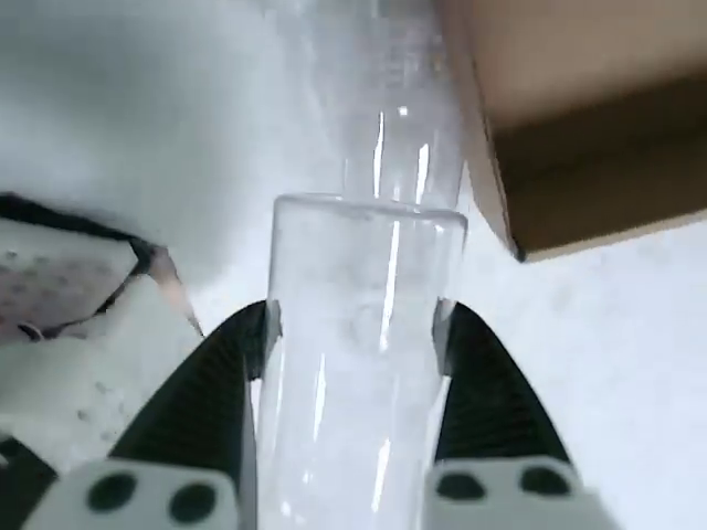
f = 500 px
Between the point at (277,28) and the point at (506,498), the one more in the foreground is the point at (506,498).
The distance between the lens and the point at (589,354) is 23.9 cm.
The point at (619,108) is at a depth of 19.4 cm.
